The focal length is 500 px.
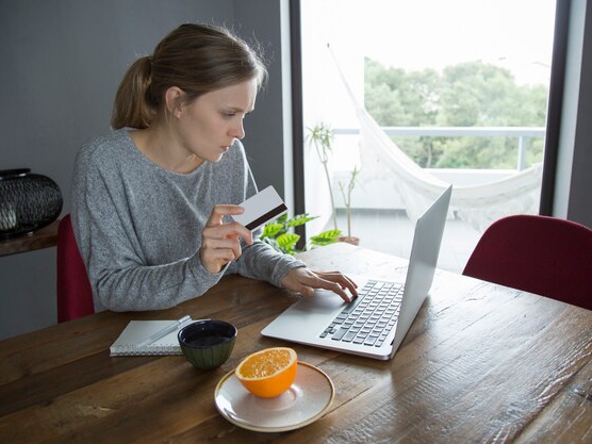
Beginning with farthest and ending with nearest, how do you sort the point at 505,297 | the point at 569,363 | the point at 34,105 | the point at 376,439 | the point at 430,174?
the point at 430,174 > the point at 34,105 > the point at 505,297 > the point at 569,363 > the point at 376,439

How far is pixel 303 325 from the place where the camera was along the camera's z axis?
1001mm

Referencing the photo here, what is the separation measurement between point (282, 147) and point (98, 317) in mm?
1680

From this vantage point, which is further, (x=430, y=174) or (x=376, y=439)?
(x=430, y=174)

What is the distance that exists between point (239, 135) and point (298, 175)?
151 centimetres

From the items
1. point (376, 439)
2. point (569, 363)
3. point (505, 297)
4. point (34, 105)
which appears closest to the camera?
point (376, 439)

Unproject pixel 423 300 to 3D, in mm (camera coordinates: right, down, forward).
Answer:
(284, 176, 1119)

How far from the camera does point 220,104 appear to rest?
118 cm

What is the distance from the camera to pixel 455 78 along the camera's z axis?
2.35 meters

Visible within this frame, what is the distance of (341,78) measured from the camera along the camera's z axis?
2623 millimetres

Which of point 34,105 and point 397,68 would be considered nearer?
point 34,105

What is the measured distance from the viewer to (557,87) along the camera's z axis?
6.56 feet

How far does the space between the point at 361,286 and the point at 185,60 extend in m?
0.67

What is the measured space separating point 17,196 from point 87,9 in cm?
93

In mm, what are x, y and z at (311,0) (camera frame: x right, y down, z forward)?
(81, -1156, 2617)

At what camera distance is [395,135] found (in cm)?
259

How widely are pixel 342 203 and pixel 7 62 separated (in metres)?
1.72

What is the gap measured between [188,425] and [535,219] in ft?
3.65

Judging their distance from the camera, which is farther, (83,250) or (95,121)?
(95,121)

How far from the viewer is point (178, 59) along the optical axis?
1.18 meters

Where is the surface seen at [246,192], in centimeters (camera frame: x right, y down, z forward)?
(-15, -9, 150)

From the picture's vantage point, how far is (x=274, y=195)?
3.44ft

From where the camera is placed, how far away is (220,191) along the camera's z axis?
4.71ft
